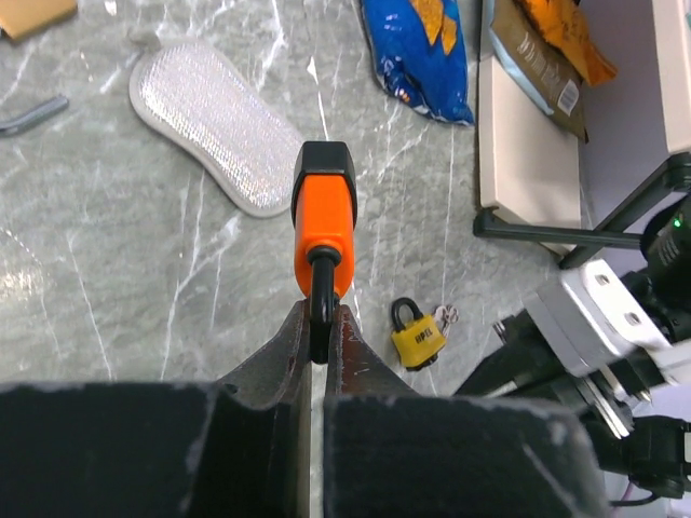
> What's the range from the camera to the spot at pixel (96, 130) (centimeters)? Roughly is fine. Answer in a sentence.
It's 29 centimetres away.
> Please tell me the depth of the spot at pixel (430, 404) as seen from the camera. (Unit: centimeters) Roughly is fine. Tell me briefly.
Roughly 3 centimetres from the viewpoint.
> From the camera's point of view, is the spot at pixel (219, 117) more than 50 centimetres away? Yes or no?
no
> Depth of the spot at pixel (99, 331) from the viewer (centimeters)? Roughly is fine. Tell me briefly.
Roughly 27 centimetres from the viewpoint.
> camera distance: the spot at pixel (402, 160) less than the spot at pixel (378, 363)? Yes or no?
no
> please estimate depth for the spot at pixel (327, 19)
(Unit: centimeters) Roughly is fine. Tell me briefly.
44 centimetres.
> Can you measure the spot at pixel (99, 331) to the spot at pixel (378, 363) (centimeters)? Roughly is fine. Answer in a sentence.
I'd say 25 centimetres.
